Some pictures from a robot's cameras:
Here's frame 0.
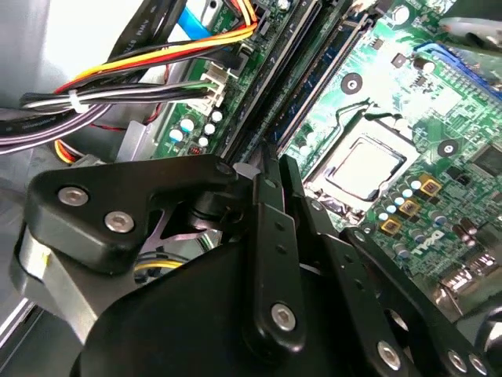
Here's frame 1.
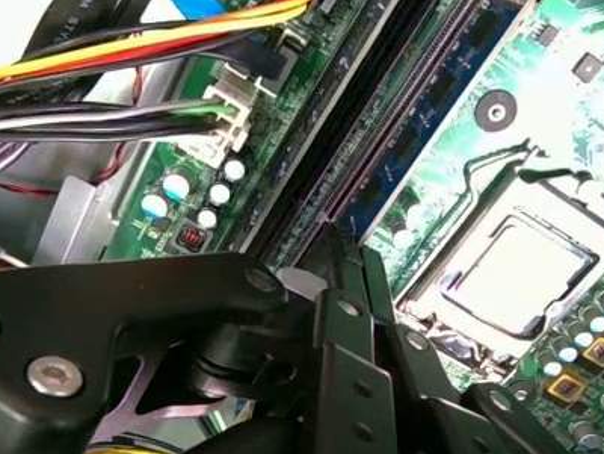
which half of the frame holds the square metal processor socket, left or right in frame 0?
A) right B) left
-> A)
